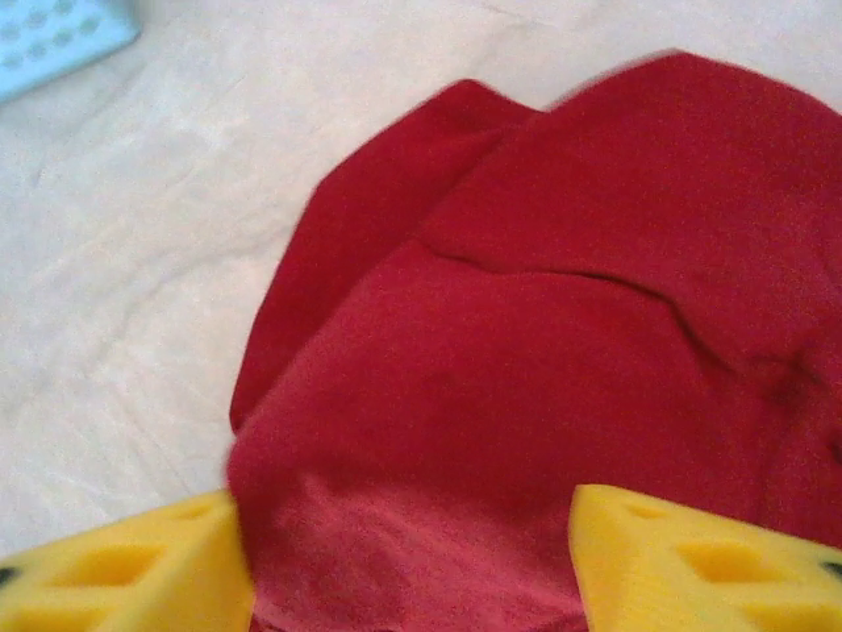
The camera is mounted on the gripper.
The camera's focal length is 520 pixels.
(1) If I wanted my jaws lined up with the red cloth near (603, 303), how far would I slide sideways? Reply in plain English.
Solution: Estimate: 5.9cm to the right.
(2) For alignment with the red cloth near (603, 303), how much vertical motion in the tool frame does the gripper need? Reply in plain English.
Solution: You need 0.5cm up.
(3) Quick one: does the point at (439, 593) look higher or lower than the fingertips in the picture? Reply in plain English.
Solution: The point at (439, 593) is lower in the picture.
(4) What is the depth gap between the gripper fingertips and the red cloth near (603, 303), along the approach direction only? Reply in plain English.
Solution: Still 8.0cm.
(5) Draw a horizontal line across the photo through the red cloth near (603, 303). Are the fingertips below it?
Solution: Yes.
